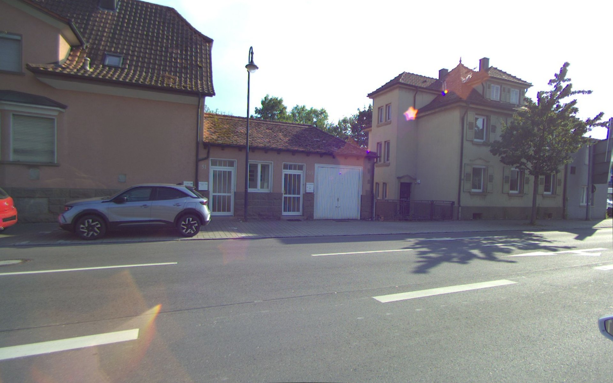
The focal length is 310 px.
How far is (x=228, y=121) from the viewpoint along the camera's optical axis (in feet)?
49.6

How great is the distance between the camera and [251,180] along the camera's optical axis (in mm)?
15883

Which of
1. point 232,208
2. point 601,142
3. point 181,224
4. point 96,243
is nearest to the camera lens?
point 96,243

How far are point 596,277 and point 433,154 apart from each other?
14251 millimetres

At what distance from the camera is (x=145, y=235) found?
31.4 feet

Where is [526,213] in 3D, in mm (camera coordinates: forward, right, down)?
(20382, 14121, 1241)

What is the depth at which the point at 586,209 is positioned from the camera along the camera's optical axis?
23113mm

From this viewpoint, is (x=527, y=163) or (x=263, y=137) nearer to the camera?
(x=263, y=137)

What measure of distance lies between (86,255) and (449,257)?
27.7ft

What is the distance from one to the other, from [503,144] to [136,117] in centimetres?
1745

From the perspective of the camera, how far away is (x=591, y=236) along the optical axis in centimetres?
1266

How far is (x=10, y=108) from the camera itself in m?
10.4

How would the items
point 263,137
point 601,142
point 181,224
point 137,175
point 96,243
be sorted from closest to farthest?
point 96,243, point 181,224, point 137,175, point 263,137, point 601,142

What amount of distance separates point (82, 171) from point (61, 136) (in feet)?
4.38

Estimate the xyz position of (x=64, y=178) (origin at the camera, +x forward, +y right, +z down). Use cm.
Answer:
(1124, -875, -52)

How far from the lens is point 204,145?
42.5ft

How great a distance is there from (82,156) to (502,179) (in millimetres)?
21925

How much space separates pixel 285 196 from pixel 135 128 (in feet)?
21.5

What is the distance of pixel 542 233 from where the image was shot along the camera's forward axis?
13.0 meters

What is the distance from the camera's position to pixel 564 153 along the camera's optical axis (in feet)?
58.4

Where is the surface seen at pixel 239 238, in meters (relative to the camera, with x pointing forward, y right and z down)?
(9.84, -2.17, 1.36)

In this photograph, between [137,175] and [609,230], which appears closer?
[137,175]
